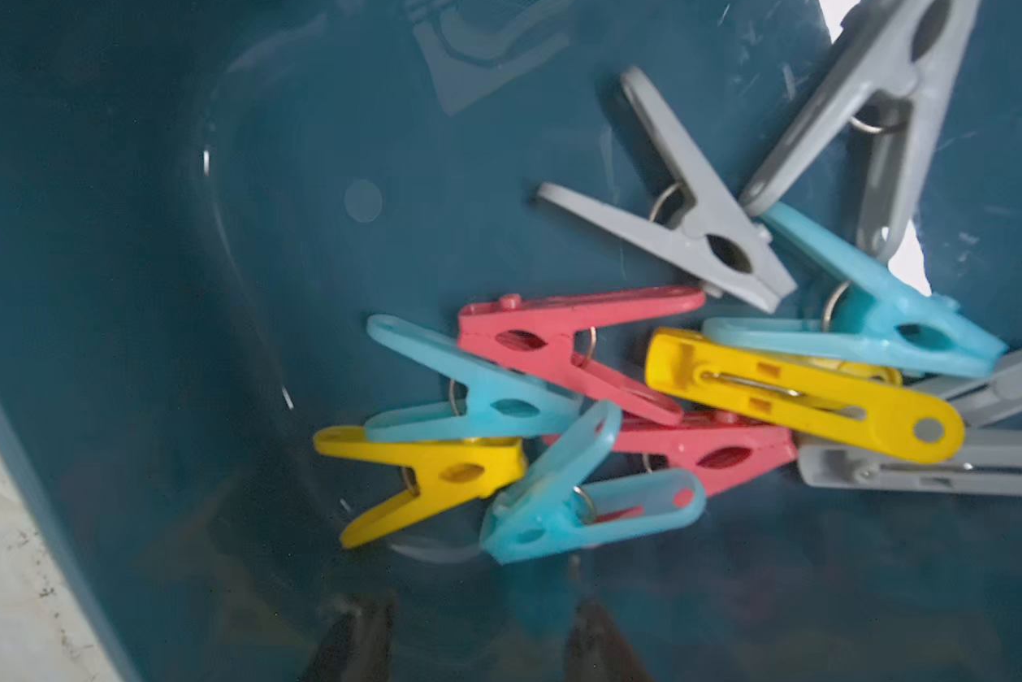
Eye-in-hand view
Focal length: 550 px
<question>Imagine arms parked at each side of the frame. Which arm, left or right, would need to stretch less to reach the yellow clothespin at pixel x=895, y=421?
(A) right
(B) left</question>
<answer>A</answer>
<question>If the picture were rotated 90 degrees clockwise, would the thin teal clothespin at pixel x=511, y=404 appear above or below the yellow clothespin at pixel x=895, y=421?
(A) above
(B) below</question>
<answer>A</answer>
